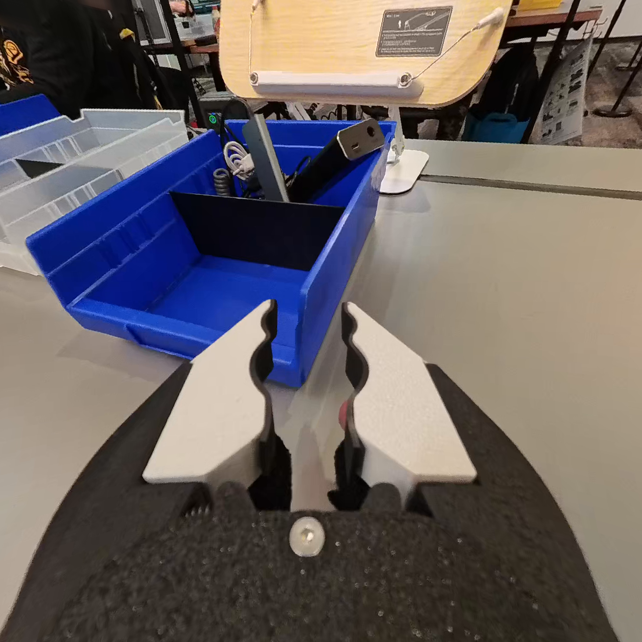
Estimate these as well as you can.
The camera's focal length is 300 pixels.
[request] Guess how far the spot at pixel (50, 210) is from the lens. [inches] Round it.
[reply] Close to 12 inches.
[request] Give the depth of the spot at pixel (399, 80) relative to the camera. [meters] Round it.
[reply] Roughly 0.32 meters from the viewpoint.
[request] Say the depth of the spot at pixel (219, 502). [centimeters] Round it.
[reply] The depth is 6 centimeters.
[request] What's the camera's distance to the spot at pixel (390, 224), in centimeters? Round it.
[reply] Its depth is about 38 centimeters.
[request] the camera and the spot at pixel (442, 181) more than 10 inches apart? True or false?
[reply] True
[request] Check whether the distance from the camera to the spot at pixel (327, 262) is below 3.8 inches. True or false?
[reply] False
